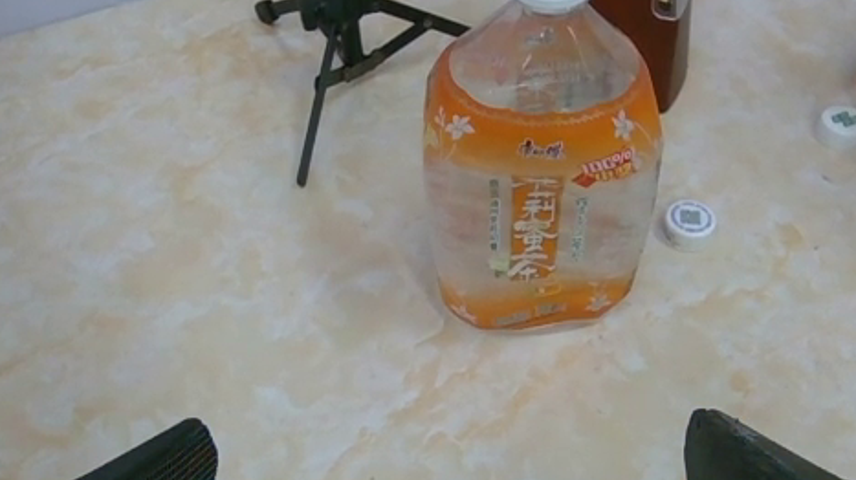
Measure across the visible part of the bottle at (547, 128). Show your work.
Real size ~ 9.4 cm
Edge pixels: (426, 128), (658, 128)
Size in pixels = 658 - 426 = 232 px
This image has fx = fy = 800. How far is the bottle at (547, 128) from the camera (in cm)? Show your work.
Depth = focal length * real size / size in pixels = 800 * 9.4 / 232 = 32.4 cm
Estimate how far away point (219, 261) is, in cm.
46.0
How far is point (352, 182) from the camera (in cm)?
49.5
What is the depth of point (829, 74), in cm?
54.7
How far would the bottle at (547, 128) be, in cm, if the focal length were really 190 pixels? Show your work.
Depth = focal length * real size / size in pixels = 190 * 9.4 / 232 = 7.7 cm
